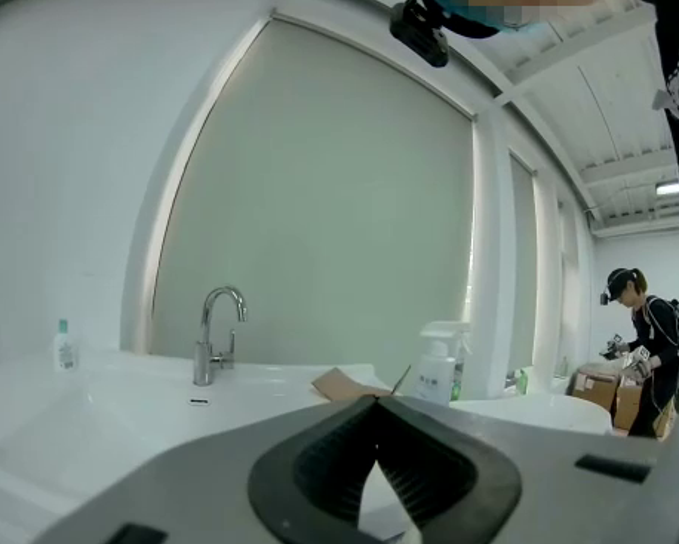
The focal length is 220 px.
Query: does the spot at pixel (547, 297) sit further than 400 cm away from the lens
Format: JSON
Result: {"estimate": false}
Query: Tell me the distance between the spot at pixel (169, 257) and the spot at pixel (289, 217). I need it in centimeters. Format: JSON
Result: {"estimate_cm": 46.0}
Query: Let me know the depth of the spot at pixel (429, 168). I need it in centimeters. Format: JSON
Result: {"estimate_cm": 116.0}
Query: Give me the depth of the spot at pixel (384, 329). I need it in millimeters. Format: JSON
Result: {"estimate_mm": 977}
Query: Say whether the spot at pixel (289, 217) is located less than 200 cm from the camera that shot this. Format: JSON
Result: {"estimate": true}
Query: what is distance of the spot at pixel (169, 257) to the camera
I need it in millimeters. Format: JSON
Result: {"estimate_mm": 709}
